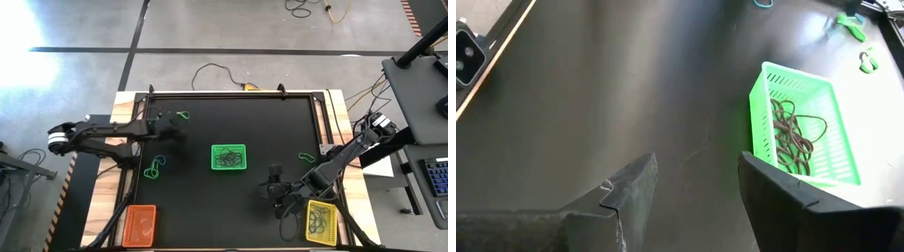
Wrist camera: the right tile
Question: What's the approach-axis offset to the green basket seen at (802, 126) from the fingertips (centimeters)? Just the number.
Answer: 20.8

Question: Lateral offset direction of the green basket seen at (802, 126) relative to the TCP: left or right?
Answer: right

